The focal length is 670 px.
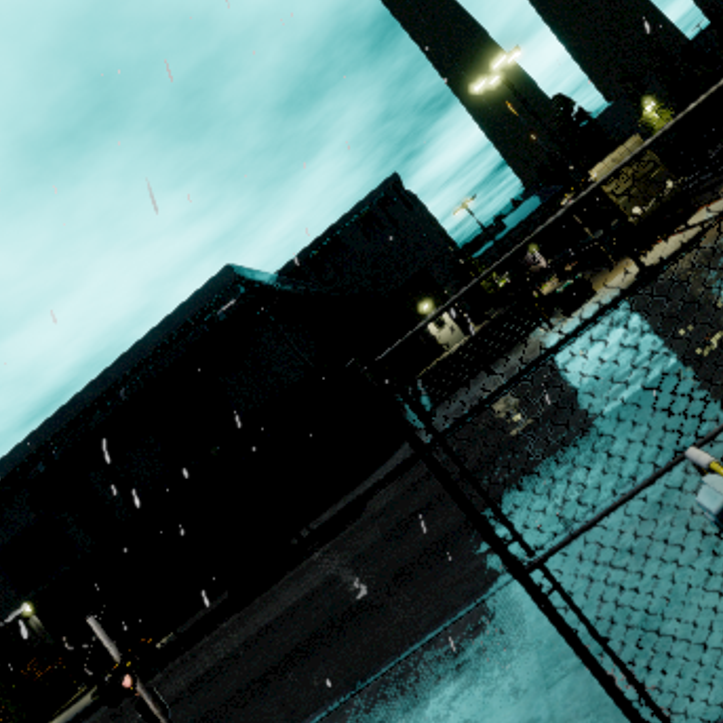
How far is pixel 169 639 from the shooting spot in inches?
1059

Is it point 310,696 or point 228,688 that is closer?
point 310,696

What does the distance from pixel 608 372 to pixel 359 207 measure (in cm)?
4437

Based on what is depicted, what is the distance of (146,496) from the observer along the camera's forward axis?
3080cm

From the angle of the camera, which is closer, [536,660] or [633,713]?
[633,713]

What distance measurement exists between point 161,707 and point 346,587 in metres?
6.67

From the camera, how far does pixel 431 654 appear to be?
814 cm

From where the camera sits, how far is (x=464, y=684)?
6935 mm

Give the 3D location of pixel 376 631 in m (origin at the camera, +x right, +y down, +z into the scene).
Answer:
(0.22, 4.36, 11.19)

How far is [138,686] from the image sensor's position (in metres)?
8.78

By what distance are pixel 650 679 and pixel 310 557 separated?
59.0 feet

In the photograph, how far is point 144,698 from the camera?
881cm

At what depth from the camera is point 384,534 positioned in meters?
17.3

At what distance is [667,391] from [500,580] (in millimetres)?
4972

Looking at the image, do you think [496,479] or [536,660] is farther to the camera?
[496,479]

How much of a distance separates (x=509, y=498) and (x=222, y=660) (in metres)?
9.74

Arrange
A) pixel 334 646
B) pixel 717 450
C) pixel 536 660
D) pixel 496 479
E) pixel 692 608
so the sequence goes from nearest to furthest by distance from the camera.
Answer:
1. pixel 692 608
2. pixel 536 660
3. pixel 717 450
4. pixel 334 646
5. pixel 496 479

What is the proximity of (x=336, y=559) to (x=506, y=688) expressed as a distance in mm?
12939

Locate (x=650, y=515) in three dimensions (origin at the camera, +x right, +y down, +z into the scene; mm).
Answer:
(3041, 1613, 7266)

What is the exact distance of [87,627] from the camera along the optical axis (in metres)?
23.7

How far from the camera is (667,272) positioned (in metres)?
21.7

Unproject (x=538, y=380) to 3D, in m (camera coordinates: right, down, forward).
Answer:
(5.47, 0.56, 21.09)

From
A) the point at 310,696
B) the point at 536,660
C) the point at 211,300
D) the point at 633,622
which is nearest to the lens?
the point at 633,622
